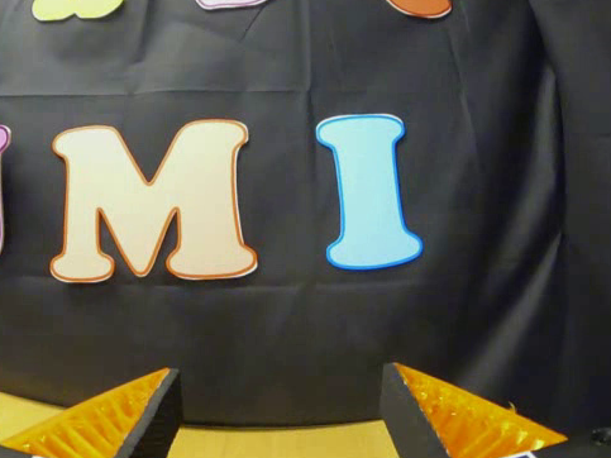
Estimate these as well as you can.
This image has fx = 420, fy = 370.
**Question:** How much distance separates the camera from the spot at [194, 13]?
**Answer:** roughly 28.1 inches

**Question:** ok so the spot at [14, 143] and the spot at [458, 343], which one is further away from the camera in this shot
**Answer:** the spot at [458, 343]

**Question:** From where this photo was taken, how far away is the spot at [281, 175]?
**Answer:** roughly 27.7 inches

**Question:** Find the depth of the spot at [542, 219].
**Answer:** roughly 31.6 inches

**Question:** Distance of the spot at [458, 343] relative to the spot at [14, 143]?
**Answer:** roughly 38.9 inches

